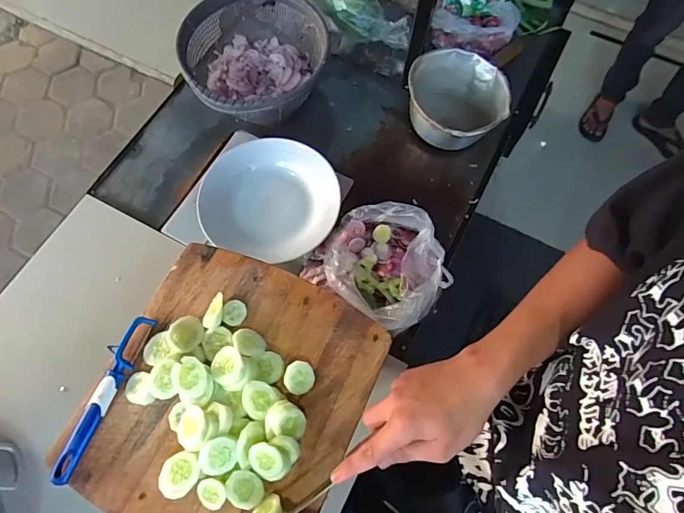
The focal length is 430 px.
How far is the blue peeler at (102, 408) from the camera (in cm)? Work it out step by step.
Opposite edges: (147, 317), (57, 486)
True size ≈ 20.7 cm
Size in pixels = sqrt((147 - 57)^2 + (486 - 317)^2) = 191 px
Depth = focal length * true size / size in pixels = 430 * 20.7 / 191 = 46.6 cm
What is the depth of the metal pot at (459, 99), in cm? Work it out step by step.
Opposite edges: (409, 99), (510, 99)
True size ≈ 17.7 cm
Size in pixels = 510 - 409 = 101 px
Depth = focal length * true size / size in pixels = 430 * 17.7 / 101 = 75.4 cm
